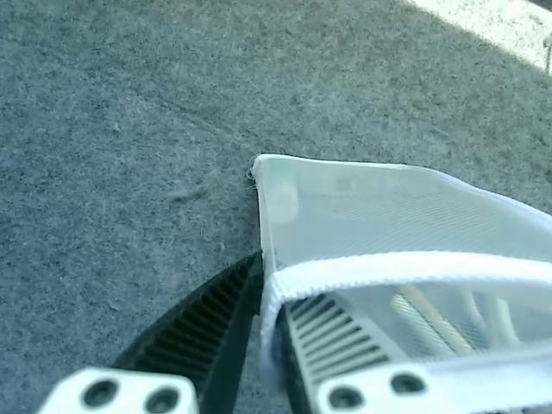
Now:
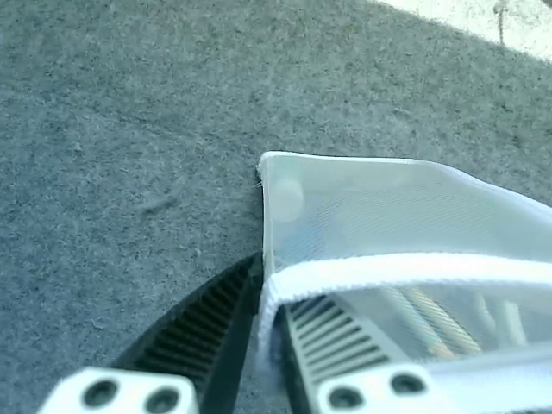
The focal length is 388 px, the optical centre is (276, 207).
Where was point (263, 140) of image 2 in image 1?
[299, 143]
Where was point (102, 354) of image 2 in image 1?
[114, 336]
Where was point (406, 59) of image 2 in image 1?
[451, 80]
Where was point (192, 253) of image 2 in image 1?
[216, 246]
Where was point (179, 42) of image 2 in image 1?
[229, 36]
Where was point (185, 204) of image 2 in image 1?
[215, 197]
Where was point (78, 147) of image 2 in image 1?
[116, 127]
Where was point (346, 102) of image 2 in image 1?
[386, 116]
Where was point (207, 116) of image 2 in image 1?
[247, 113]
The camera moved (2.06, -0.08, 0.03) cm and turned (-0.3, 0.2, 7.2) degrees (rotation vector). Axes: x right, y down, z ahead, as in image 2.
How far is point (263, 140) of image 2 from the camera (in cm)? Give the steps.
Match in image 1: (299, 143)
Lens distortion: small
Corrected for the turn = (299, 143) rotated by (0.3, -0.2, -7.2) degrees = (289, 139)
Shift in x = 289 − 263 = 26 px
Pixels from centre = 289 − 276 = 13 px
Depth = (focal length × move right − pixels from centre × move ahead) / shift = (388 × 2.06 − 13 × 0.03) / 26 = (799.28 − 0.39) / 26 = 798.89 / 26 = 30.7 cm
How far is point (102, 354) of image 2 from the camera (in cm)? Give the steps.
Match in image 1: (114, 336)
Lens distortion: small
Corrected for the turn = (114, 336) rotated by (0.3, -0.2, -7.2) degrees = (130, 353)
Shift in x = 130 − 102 = 28 px
Pixels from centre = 130 − 276 = -146 px
Depth = (focal length × move right − pixels from centre × move ahead) / shift = (388 × 2.06 − (-146) × 0.03) / 28 = (799.28 − (-4.38)) / 28 = 803.66 / 28 = 28.7 cm
